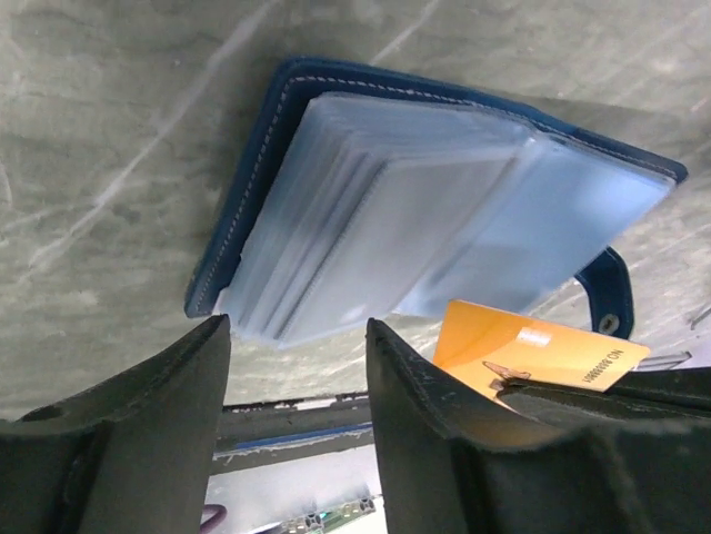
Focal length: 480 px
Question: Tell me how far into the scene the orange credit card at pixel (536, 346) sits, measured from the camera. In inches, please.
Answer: 6.0 inches

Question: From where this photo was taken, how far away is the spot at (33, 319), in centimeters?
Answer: 14.7 centimeters

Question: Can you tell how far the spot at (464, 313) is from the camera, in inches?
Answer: 6.0 inches

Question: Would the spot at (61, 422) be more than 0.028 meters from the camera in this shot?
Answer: Yes

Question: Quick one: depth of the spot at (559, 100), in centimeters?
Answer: 15.3 centimeters

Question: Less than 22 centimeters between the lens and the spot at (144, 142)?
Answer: Yes

